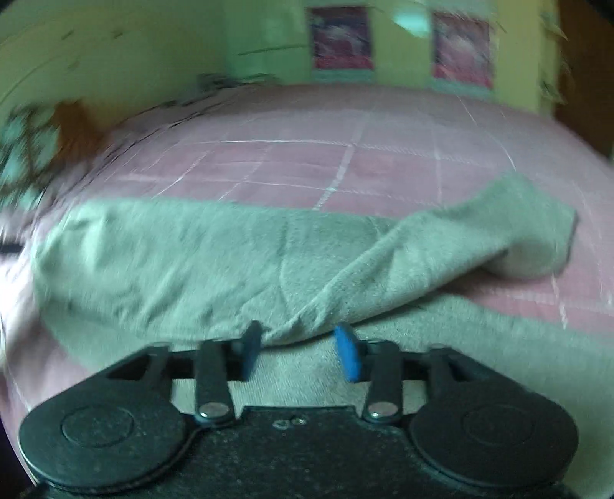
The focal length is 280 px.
[request] Depth to the point at [240, 163], please.
[reply] 53.8 centimeters
[request] Locate the pants and estimate the distance from the camera (cm).
[reply] [215, 260], 29.7 centimeters
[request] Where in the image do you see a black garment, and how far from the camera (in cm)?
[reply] No black garment in view, so I can't say.
[request] What's the depth to the pink checked bed at pixel [345, 153]?
[reply] 51.6 centimeters
